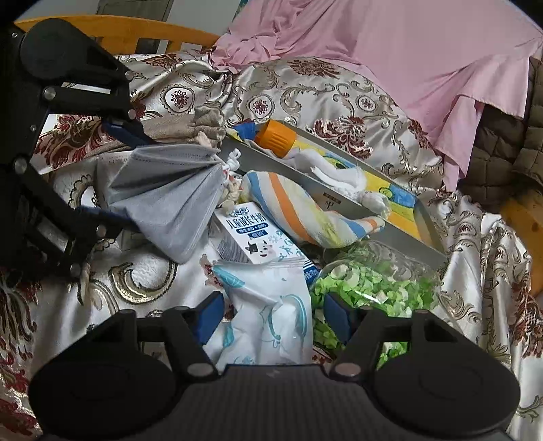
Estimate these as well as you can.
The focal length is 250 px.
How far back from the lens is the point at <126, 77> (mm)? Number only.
117
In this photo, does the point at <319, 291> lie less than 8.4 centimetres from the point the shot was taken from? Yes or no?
no
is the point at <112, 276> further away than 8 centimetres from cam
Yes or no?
yes
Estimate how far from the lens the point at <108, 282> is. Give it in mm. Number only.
134
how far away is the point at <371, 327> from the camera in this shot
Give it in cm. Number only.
8
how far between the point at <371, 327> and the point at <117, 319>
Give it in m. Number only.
0.09
